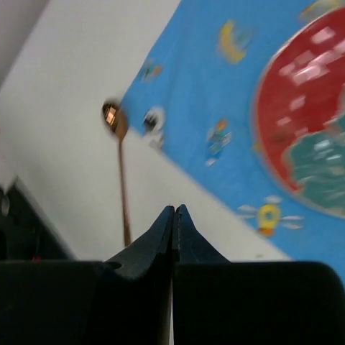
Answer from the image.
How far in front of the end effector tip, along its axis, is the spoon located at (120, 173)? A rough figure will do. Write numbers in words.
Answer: One hundred eighty millimetres
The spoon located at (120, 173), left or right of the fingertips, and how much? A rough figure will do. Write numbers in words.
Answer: Left: eighty-six millimetres
